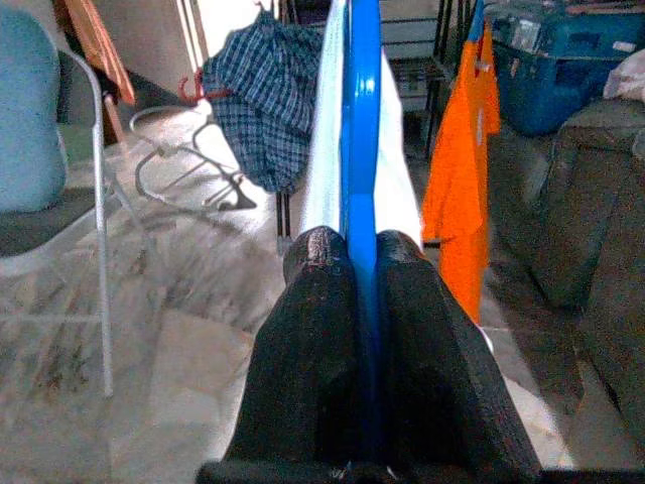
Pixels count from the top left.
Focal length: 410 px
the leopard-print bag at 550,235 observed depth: no leopard-print bag visible
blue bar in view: yes
